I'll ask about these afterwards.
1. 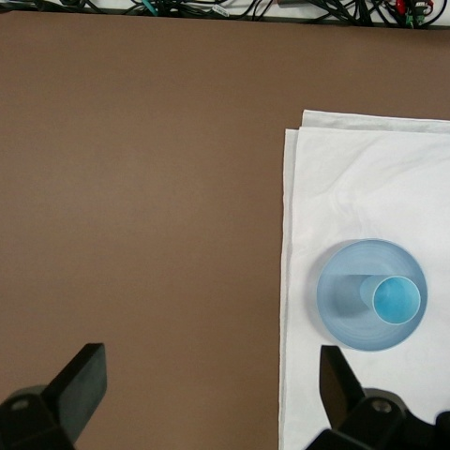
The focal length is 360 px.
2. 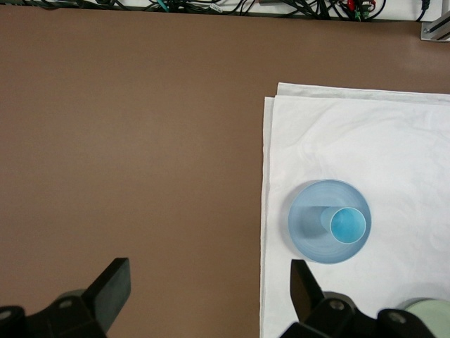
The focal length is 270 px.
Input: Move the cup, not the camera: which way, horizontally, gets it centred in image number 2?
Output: Left.
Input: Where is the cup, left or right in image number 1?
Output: Right.
